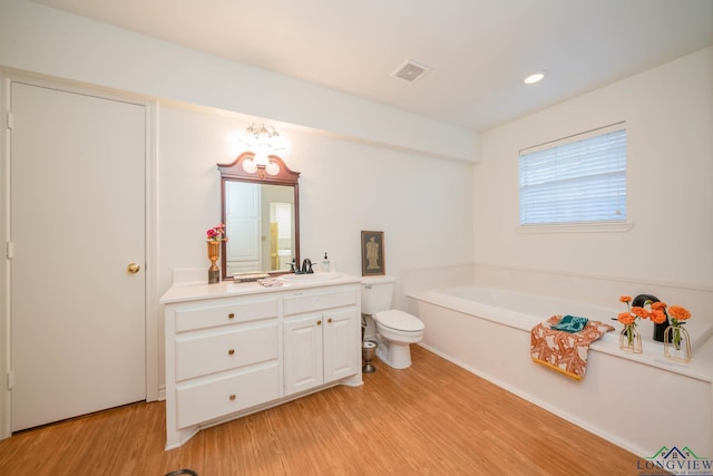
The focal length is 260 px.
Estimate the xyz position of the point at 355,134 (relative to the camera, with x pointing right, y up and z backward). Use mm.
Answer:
(-5, 1017, -2586)

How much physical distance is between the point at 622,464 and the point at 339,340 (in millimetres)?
1723

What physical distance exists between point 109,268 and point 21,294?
0.43 metres

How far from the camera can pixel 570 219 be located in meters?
2.73

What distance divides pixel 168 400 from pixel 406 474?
53.0 inches

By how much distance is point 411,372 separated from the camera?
2.35 meters

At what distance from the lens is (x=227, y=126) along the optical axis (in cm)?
217

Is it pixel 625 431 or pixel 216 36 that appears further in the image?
pixel 216 36

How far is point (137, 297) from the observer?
1887mm

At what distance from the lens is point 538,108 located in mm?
2846

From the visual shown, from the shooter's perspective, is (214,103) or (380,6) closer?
(380,6)

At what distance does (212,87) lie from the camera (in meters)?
1.99

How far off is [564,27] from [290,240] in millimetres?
2497

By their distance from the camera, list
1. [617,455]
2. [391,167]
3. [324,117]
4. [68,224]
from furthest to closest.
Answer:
[391,167] → [324,117] → [68,224] → [617,455]

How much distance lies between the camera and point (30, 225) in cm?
164

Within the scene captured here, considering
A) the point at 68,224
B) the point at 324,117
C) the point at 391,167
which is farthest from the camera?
the point at 391,167

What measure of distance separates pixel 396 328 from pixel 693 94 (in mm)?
2890

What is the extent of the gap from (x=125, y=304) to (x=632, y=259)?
4.08m

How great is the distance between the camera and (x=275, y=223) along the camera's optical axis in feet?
7.63

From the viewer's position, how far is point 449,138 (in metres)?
3.26

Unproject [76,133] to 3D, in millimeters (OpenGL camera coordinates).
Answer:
(-1849, 691, -1738)

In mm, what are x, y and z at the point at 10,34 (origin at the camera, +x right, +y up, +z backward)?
(-1981, 1167, -1508)
